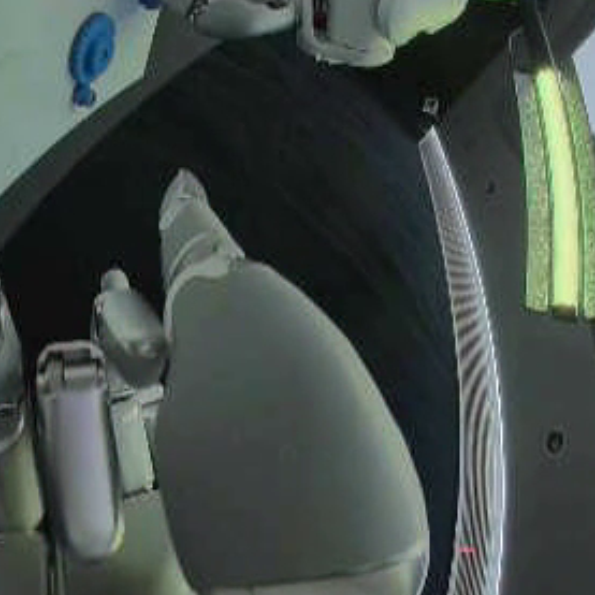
- Assess if point (419, 123) is at a larger distance from the camera than point (402, 187). Answer yes or no.
= yes
- From the camera's point of view, which is nearer: point (364, 129) or point (1, 144)?
= point (1, 144)
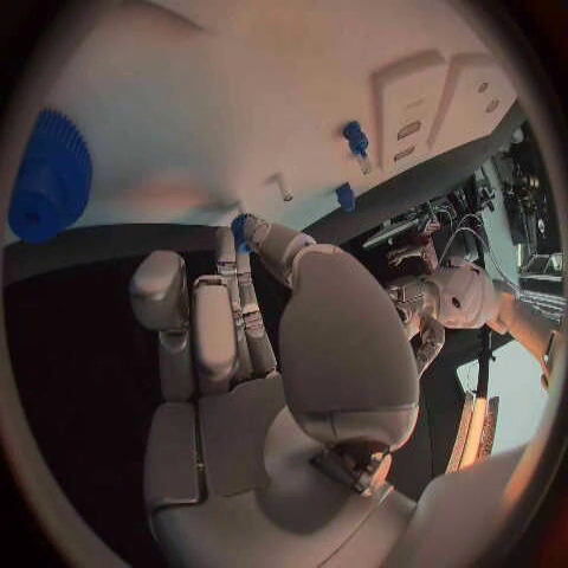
- Assess if point (315, 176) is at a larger distance from the camera than point (181, 180). Answer yes or no.
= yes
- From the camera's point of view, which is nearer: point (317, 157) or point (353, 135)?
= point (353, 135)
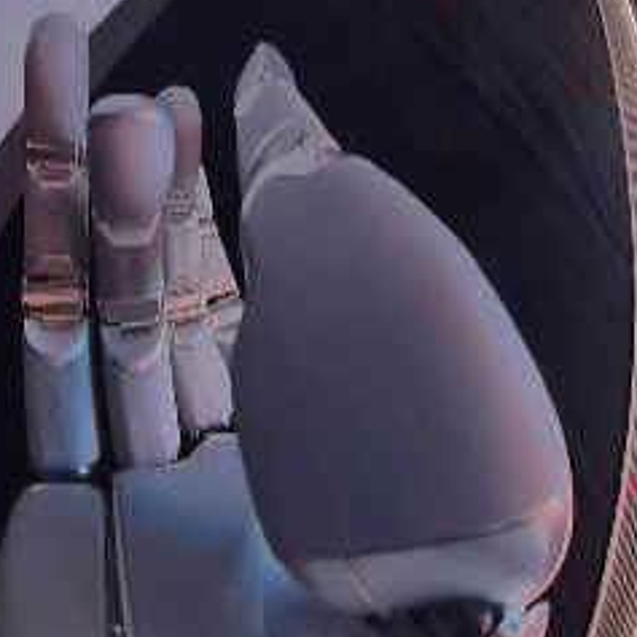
- Assess if point (434, 30) is at a larger distance from the camera than point (603, 221). Answer yes or no.
= no
- From the camera's point of view, which is nearer: point (490, 95) or point (100, 71)?
= point (100, 71)
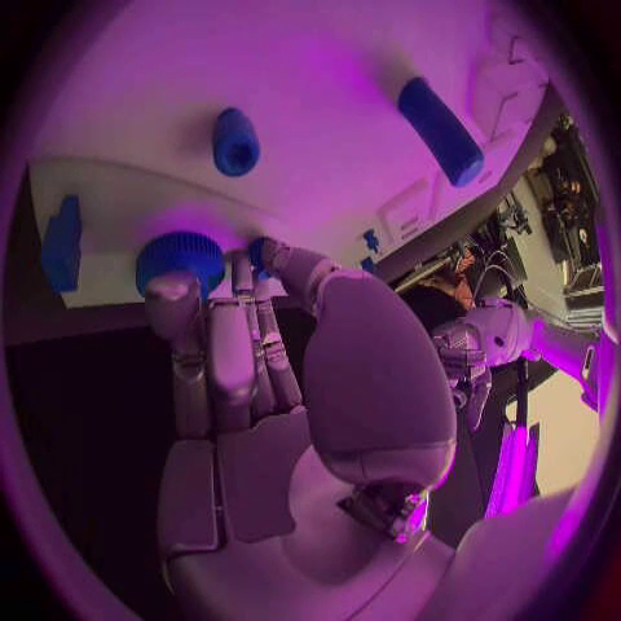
- Assess if point (290, 237) is at a larger distance from the camera than point (405, 220). Answer yes or no.
= no
- From the camera's point of view, which is nearer: point (259, 224) or point (308, 176)?
= point (308, 176)
